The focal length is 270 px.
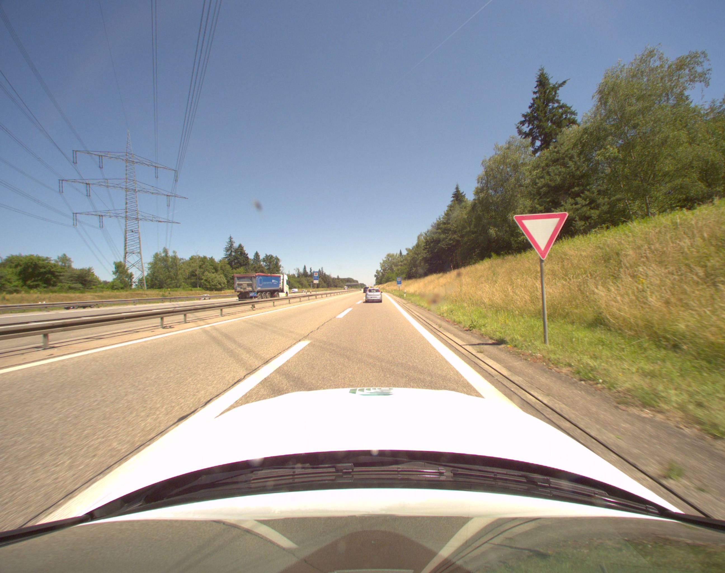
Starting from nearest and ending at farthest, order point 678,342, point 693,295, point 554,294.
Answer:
1. point 678,342
2. point 693,295
3. point 554,294

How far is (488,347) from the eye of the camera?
6.45 meters

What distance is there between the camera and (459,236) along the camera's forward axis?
48.2 meters

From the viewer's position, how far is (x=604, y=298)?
6.67 m

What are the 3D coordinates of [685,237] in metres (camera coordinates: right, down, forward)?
(9.95, -1.46, 8.49)

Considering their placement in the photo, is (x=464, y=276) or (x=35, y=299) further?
(x=35, y=299)

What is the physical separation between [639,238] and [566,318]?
496 centimetres

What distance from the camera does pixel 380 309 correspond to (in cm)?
1851

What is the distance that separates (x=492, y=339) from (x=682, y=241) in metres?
5.63

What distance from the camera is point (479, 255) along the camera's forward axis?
3756cm

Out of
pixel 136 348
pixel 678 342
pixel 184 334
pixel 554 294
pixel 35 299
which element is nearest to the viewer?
pixel 678 342

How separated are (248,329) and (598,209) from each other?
73.4ft

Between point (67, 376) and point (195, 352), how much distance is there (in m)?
2.18

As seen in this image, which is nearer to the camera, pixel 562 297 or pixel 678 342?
pixel 678 342

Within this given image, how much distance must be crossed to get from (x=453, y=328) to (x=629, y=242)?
7097mm

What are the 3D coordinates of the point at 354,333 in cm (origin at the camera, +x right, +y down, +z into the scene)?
(-42, 160, 904)

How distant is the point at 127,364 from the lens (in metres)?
5.84

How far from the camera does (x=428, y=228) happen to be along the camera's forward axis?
236ft

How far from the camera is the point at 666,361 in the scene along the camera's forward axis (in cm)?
442

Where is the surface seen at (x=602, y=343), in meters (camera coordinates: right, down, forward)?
(4.87, 1.20, 5.62)

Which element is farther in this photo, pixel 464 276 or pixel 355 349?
pixel 464 276

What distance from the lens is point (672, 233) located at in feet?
28.4

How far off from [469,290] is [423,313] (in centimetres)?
404
